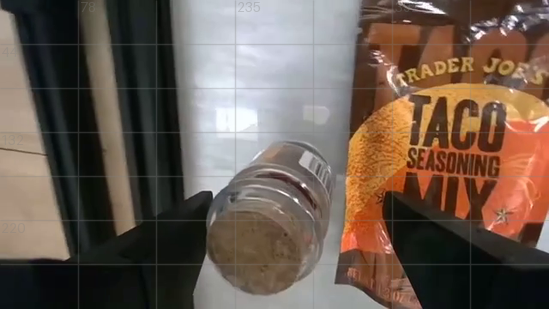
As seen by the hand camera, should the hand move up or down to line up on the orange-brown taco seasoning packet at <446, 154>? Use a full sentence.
Going by the hand-eye camera, the hand must shift toward the orange-brown taco seasoning packet at <446, 154> up.
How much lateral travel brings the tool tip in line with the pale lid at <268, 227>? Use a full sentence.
The arm's lateral step to align the jaws with the pale lid at <268, 227> is 1.2 cm left.
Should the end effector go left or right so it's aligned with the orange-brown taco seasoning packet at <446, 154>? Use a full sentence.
The orange-brown taco seasoning packet at <446, 154> is positioned to the gripper's right.
